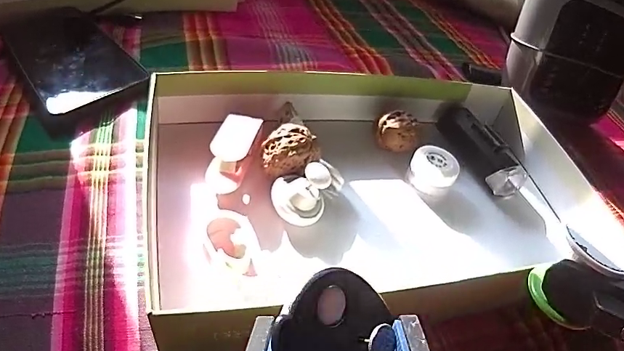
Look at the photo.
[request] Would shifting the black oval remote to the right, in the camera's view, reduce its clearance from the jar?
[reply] Yes
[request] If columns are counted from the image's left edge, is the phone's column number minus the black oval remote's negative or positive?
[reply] Negative
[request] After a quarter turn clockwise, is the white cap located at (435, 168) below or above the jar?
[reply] Above
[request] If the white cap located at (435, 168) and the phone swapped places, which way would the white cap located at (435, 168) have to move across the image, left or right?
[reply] Left
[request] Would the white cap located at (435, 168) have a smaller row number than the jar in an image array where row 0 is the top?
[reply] Yes
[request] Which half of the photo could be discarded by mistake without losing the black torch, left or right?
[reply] Left
